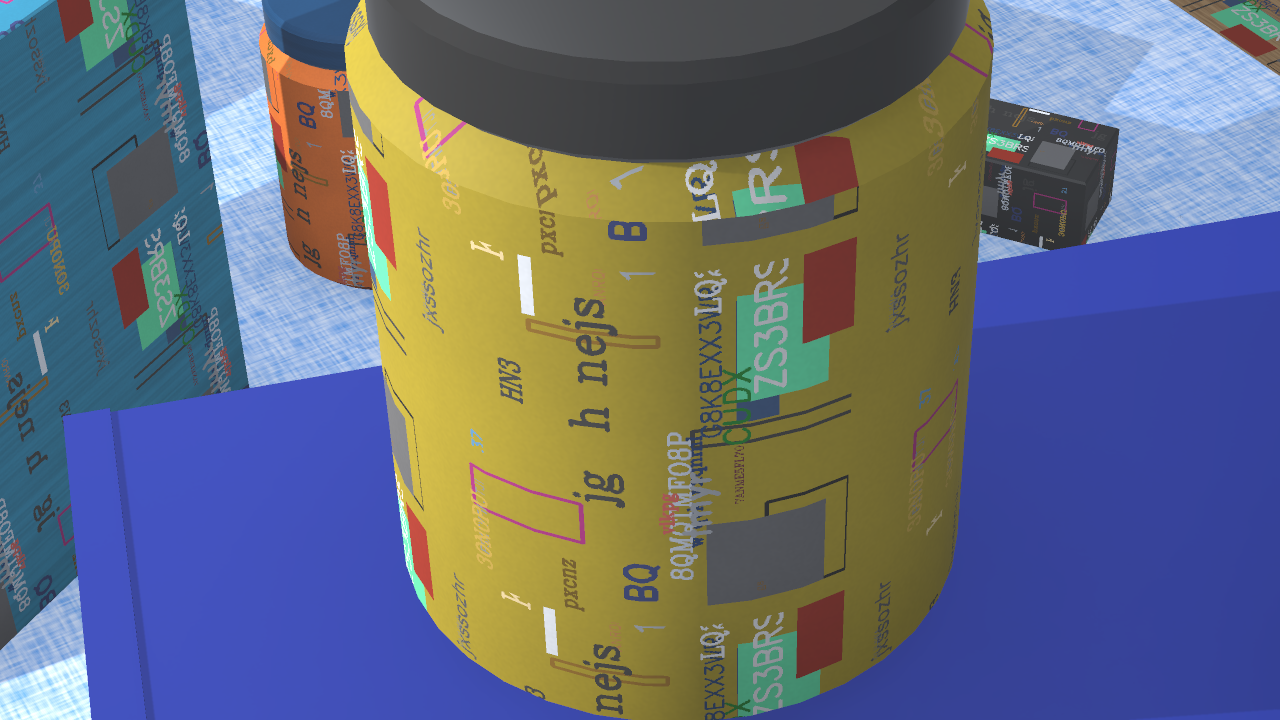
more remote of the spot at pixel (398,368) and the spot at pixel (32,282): The spot at pixel (32,282).
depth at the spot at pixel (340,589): 40 centimeters.
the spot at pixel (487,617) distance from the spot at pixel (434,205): 7 centimeters.
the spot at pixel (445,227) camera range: 32 centimeters.
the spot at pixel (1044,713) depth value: 38 centimeters.
